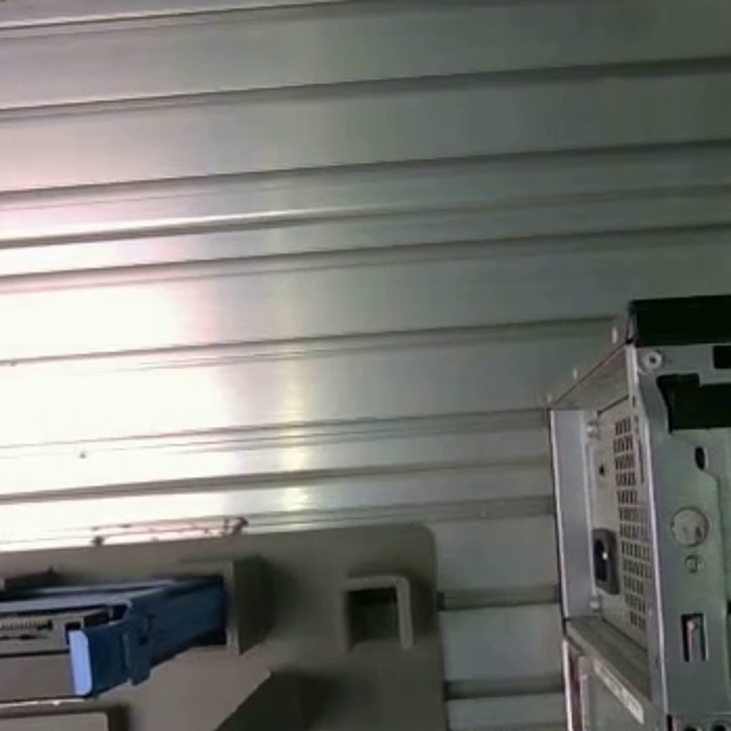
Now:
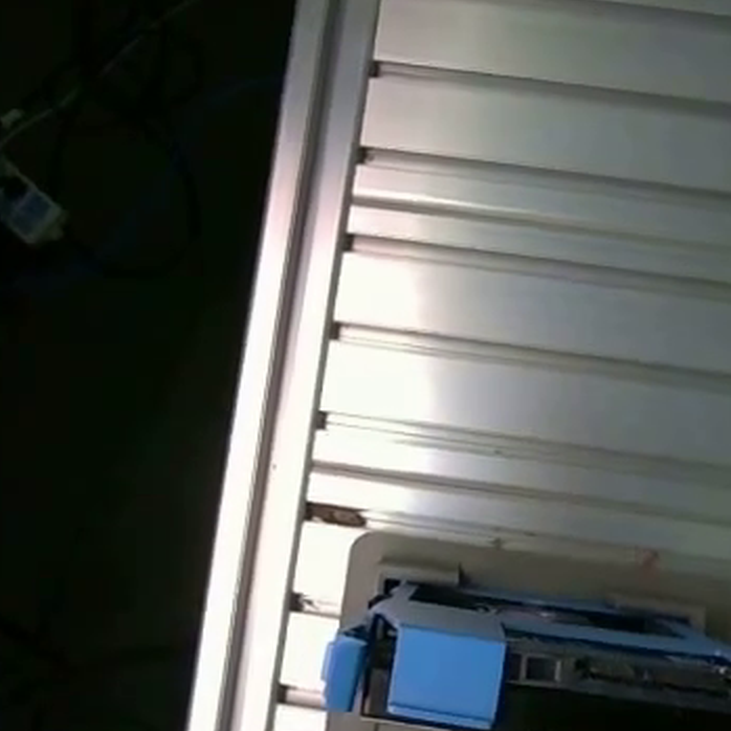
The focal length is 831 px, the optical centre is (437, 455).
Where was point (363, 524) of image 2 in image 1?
out of view
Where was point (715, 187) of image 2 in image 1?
[228, 171]
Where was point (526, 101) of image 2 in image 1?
[41, 127]
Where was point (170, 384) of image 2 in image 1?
hidden
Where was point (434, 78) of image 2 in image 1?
out of view
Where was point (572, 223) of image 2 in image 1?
[103, 231]
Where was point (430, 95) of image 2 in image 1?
out of view
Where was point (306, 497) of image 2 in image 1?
out of view
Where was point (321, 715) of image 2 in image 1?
out of view
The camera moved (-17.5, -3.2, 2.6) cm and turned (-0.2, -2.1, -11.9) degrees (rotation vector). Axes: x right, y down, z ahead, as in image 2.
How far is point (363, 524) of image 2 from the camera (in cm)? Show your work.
In image 1: out of view, so can't triangulate
Depth by eye ≈ 36.2 cm
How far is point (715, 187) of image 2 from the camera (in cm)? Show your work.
In image 1: (228, 171)
Lens distortion: small
Corrected for the turn = (228, 171) rotated by (0.2, 2.1, 11.9) degrees = (322, 136)
Parallax in x = 322 - 715 = -393 px
Pixels from centre = 322 - 437 = -115 px
Depth = (focal length * move right - pixels from centre * move ahead) / parallax = (831 * (-17.5) - (-115) * 2.6) / (-393) = (-14542.5 - (-299)) / (-393) = -14243.5 / (-393) = 36.2 cm
